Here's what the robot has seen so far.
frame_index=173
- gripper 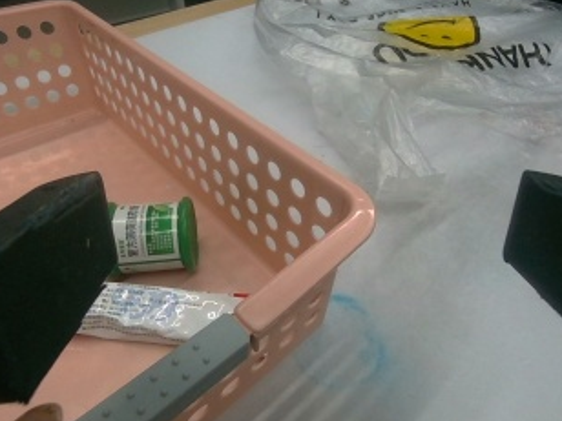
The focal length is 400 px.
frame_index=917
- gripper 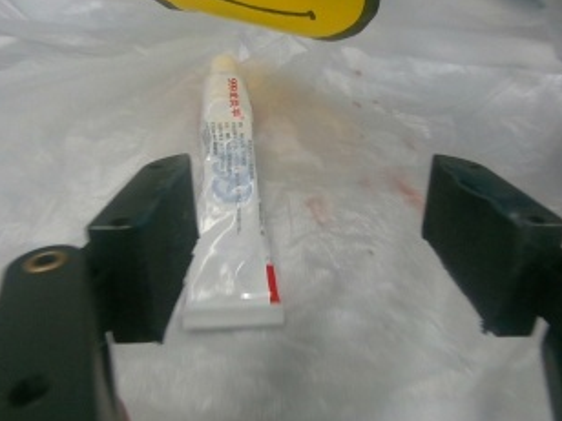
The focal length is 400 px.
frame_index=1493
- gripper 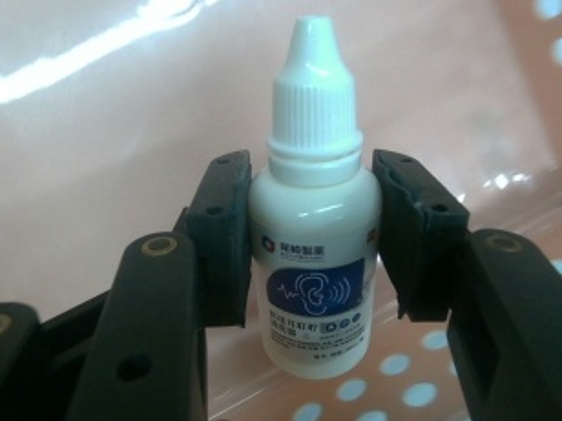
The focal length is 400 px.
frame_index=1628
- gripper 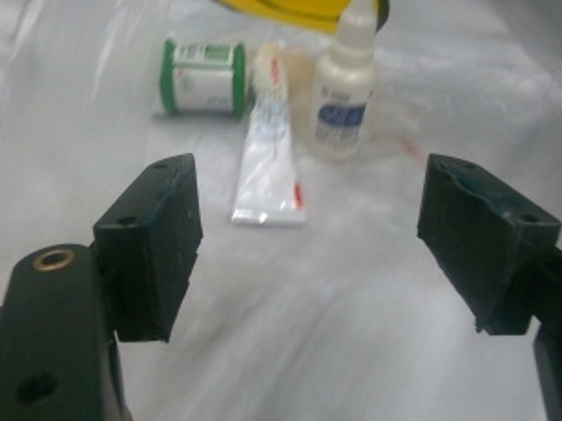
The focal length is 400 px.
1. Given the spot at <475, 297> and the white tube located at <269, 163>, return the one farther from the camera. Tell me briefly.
The white tube located at <269, 163> is further.
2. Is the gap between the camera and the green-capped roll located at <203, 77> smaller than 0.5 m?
yes
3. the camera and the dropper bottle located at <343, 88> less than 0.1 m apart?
no
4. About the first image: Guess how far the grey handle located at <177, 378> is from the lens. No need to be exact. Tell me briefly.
The depth is 0.10 m.
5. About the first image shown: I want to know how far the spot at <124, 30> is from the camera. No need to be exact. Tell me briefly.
It's 0.49 m away.
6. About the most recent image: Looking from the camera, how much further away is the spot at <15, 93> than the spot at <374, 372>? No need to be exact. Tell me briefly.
About 0.08 m.
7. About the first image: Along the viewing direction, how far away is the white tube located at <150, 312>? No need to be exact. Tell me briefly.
It's roughly 0.18 m from the lens.
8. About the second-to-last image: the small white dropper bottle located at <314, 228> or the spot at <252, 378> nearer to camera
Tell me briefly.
Should be the small white dropper bottle located at <314, 228>.
